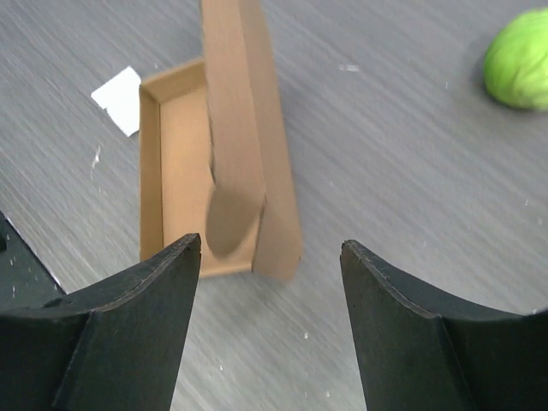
**distance camera the spot at (503,221)
In inches, please. Leave out the unit.**
13.0

**Not the pixel distance, the real one: how far is the spot at (517,103) from the spot at (160,210), in inches? Leave out the unit.**
15.0

**What's the camera depth reading for the spot at (160,210), in inches? Leave out the unit.**
12.7

